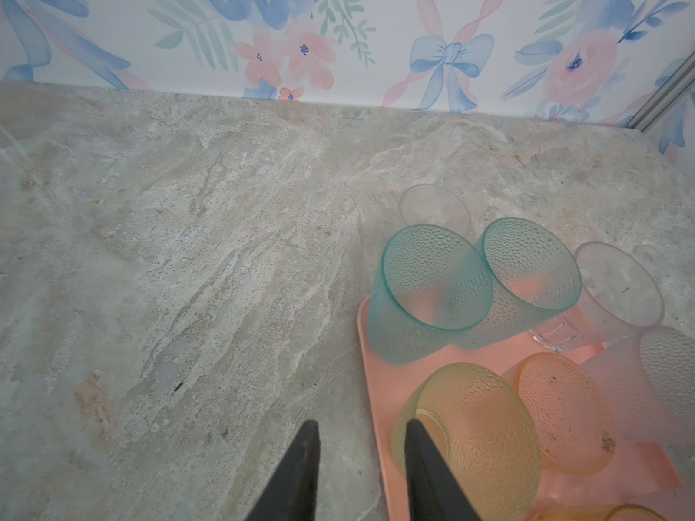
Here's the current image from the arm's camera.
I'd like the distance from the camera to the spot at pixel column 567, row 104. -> Roughly 58.8 cm.
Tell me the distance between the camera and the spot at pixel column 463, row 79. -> Roughly 52.0 cm.
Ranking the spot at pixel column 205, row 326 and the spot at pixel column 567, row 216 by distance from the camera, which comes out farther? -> The spot at pixel column 567, row 216.
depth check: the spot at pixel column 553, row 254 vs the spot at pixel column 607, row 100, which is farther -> The spot at pixel column 607, row 100.
